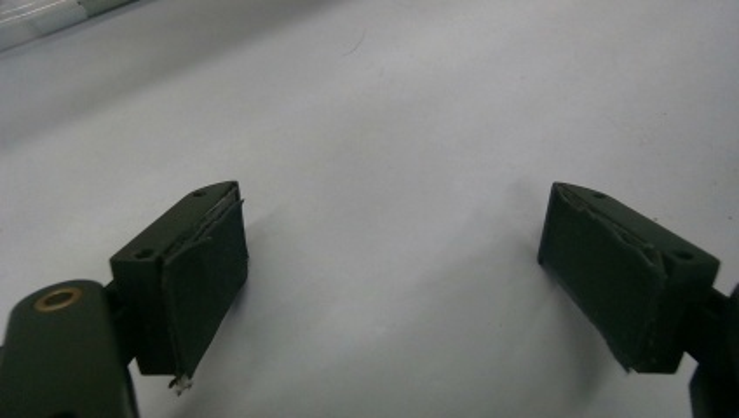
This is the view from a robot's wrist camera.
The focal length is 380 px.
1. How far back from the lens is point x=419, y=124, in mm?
124 mm
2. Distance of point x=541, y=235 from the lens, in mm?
108 mm
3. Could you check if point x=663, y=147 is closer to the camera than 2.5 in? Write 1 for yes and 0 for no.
0
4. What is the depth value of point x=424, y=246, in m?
0.106 m
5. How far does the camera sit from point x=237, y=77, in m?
0.131 m
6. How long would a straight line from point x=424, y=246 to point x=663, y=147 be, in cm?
8.7 cm
